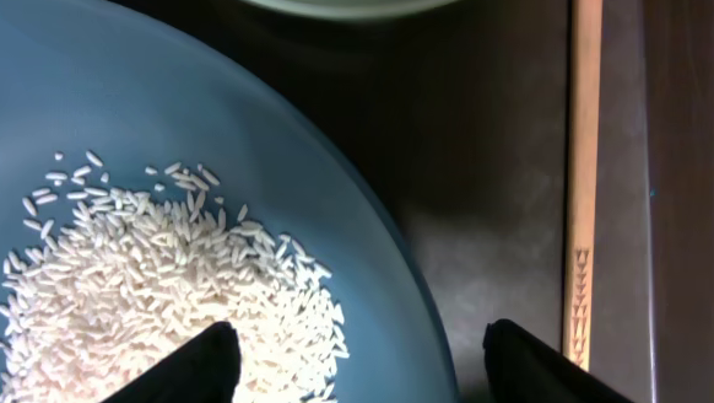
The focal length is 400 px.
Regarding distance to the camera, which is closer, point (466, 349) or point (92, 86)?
point (92, 86)

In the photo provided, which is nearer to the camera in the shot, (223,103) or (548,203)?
(223,103)

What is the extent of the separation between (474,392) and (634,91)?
11.0cm

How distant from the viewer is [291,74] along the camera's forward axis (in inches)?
4.85

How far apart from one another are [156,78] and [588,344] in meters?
0.15

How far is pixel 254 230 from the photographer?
122 mm

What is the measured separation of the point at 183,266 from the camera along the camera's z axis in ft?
0.41

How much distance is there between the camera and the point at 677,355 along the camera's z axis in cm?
13.1

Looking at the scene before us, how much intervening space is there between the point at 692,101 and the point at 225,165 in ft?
0.47

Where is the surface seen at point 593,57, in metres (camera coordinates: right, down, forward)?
(0.069, -0.042, 0.114)

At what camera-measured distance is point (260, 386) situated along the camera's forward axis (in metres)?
0.13

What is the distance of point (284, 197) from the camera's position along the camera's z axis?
0.12m

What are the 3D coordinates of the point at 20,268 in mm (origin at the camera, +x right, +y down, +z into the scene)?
(-111, 22, 130)

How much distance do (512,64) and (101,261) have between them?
5.58 inches

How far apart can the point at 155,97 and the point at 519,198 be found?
11.2 centimetres

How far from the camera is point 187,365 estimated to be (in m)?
0.07

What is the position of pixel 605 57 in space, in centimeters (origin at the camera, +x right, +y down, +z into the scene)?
(7.3, -4.3, 11.6)

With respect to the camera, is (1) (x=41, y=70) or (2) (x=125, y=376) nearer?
(1) (x=41, y=70)

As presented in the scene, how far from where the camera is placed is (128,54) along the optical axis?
10.1cm

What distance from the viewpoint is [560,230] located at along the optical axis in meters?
0.13

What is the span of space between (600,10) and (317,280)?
4.52 inches
